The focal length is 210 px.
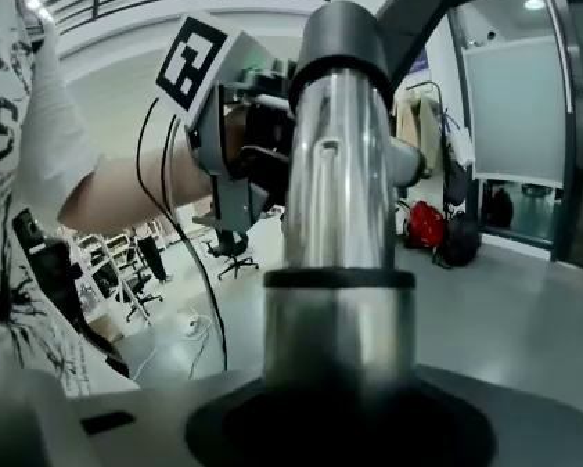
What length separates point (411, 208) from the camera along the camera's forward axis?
1706 mm

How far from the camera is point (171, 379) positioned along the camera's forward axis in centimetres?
113.1

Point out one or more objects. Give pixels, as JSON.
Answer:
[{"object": "wand", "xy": [335, 182]}]

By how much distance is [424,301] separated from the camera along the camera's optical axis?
117.4cm

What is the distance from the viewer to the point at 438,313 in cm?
102.9

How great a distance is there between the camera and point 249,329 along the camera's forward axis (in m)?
1.539

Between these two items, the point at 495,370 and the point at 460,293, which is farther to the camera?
the point at 460,293

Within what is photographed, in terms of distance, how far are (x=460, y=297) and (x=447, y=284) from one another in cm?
16.7

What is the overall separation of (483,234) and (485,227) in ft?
0.253

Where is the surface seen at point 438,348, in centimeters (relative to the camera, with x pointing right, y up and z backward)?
(75.4, -61.0, -82.4)

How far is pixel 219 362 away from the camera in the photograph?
120.9 cm

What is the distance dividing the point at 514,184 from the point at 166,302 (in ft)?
12.840

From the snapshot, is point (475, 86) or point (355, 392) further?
point (475, 86)

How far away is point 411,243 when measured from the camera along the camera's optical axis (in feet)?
5.896

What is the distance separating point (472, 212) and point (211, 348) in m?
2.661

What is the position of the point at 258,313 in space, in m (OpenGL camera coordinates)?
(-0.300, -0.678, -1.731)

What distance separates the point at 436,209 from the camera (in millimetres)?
1617

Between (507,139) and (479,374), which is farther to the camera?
(507,139)
